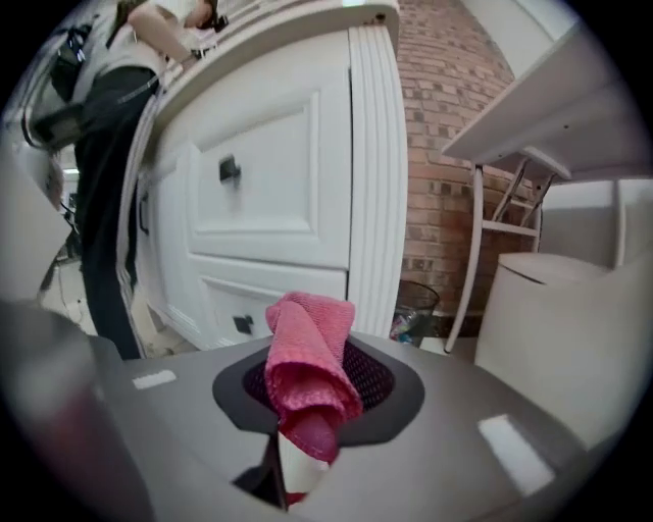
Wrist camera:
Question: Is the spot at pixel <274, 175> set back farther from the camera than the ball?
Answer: No ball visible.

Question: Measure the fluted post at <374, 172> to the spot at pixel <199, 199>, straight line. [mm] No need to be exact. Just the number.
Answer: 271

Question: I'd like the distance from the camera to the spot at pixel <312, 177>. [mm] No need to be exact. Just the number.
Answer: 148

